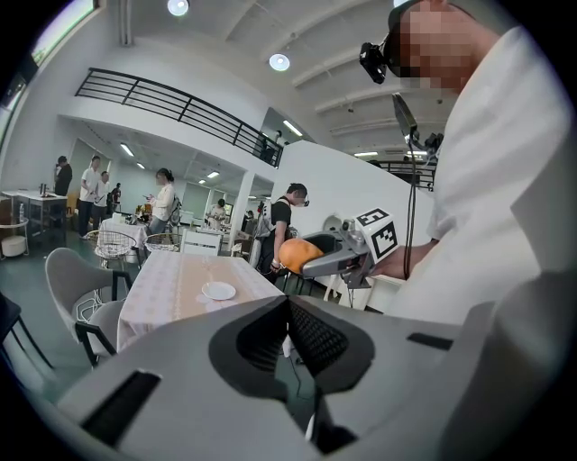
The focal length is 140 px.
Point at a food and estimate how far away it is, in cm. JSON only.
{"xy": [298, 254], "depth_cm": 21.2}
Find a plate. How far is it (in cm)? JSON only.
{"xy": [219, 290], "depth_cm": 50.5}
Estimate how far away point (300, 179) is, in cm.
304.3
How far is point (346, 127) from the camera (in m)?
4.148
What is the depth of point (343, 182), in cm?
237.8
